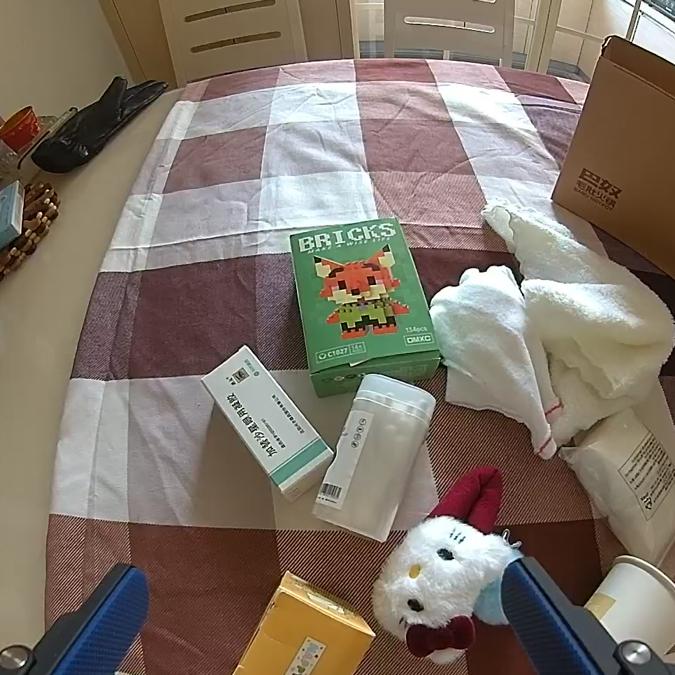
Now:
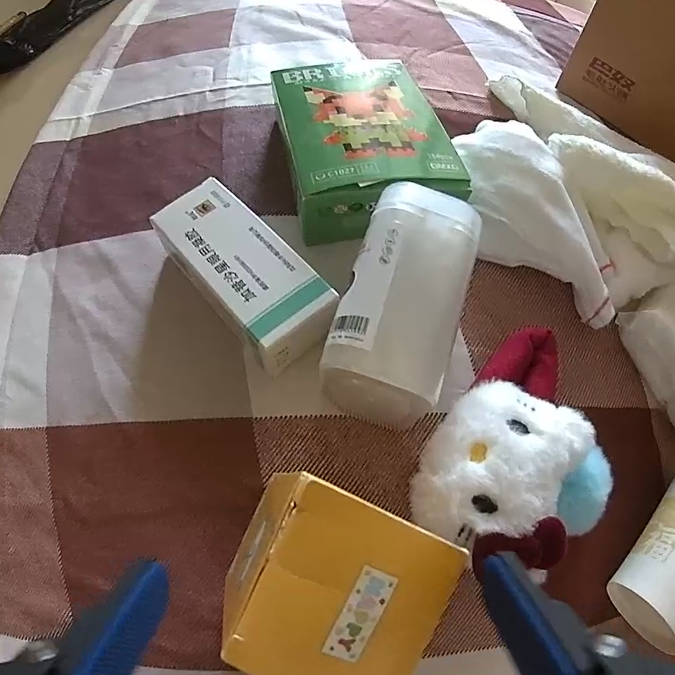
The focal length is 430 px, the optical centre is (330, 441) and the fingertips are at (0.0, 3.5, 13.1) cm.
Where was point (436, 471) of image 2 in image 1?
[387, 580]
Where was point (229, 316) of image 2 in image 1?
[258, 462]
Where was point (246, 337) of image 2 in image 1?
[270, 479]
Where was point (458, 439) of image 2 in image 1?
[402, 561]
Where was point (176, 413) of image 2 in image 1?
[223, 523]
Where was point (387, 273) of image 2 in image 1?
[355, 454]
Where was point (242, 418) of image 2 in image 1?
[268, 530]
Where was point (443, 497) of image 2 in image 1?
[388, 599]
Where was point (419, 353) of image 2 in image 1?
[378, 504]
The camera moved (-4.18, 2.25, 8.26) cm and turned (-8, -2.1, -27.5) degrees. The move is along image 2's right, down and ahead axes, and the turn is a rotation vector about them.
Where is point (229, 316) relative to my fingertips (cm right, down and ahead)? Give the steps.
Same point in image 1: (258, 462)
Lens distortion: too large to triangulate
Estimated depth ~ 16.3 cm
Right of the camera ~ -4.0 cm
Down from the camera ~ -5.0 cm
From the fingertips = (right, down, depth) - fingertips = (-4.0, -5.0, 16.3) - (0.0, 3.5, 13.1) = (-4.0, -8.5, 3.2) cm
Between the fingers? no
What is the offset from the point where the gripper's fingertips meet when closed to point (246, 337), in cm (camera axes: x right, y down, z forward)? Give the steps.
Same point in image 1: (270, 479)
Lens distortion: too large to triangulate
Estimated depth ~ 16.6 cm
Right of the camera ~ -3.4 cm
Down from the camera ~ -4.2 cm
From the fingertips = (right, down, depth) - fingertips = (-3.4, -4.2, 16.6) - (0.0, 3.5, 13.1) = (-3.4, -7.7, 3.5) cm
Between the fingers? no
